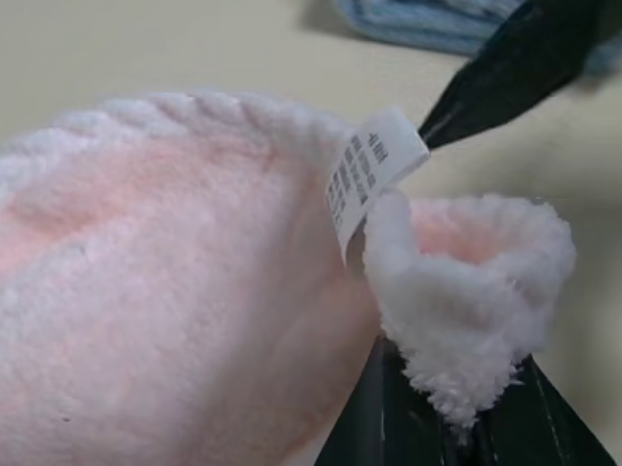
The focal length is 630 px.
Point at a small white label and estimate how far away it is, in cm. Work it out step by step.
Position in the image: (373, 177)
Opposite edges: (331, 213), (410, 121)
Apparent size = √((410 - 331)² + (213 - 121)²) = 121 px
Actual size ≈ 1.9 cm
Distance from the camera = focal length · actual size / apparent size = 630 · 1.9 / 121 = 9.9 cm
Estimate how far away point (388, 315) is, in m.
0.075
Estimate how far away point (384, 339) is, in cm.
7.5
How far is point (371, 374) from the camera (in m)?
0.071
